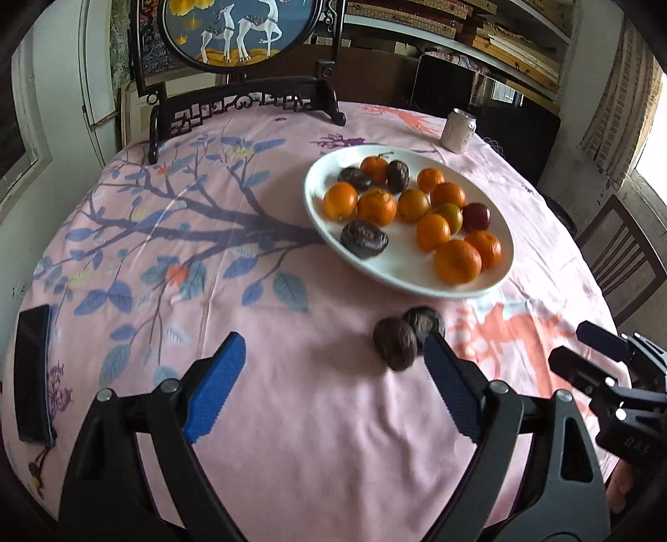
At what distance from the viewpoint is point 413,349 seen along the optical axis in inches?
6.26

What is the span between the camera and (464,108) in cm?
95.5

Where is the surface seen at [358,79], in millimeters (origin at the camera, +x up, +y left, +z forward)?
(833, -111, 931)

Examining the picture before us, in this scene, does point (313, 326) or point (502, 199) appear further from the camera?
point (502, 199)

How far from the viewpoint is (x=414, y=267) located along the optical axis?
0.238 meters

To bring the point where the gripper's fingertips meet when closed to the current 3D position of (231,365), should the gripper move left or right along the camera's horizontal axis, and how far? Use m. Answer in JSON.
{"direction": "left", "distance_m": 0.044}

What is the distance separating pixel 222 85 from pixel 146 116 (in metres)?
0.993

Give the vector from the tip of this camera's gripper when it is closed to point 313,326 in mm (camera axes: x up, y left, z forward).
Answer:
(-13, 15, 65)

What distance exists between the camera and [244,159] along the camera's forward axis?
340mm

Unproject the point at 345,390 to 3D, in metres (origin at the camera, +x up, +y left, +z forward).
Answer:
(-0.090, -0.008, 0.167)

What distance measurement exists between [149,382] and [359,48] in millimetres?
1274

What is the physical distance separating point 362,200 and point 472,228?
0.141 metres

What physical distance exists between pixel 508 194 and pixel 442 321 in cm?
34.5

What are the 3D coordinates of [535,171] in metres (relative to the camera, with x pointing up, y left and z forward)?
(0.564, -1.233, 1.123)

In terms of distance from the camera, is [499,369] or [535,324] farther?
[535,324]

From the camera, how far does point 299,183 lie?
1.013 ft

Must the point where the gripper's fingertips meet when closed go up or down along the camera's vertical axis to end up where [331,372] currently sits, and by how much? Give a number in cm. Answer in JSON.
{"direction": "down", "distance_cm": 4.4}

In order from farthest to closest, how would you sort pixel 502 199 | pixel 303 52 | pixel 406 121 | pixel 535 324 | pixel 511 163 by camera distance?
pixel 511 163
pixel 303 52
pixel 406 121
pixel 502 199
pixel 535 324

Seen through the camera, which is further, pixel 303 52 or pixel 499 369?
pixel 303 52

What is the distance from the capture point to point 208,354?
6.61 inches

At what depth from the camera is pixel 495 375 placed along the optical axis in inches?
7.08

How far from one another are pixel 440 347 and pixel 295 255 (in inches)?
6.55

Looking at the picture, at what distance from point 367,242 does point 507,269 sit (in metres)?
0.152

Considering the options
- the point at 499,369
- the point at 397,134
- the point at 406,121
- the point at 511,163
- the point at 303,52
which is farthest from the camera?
the point at 511,163

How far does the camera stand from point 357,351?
18.7cm

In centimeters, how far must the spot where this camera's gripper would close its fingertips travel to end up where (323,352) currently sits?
6.1

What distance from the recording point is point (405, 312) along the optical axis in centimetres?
19.9
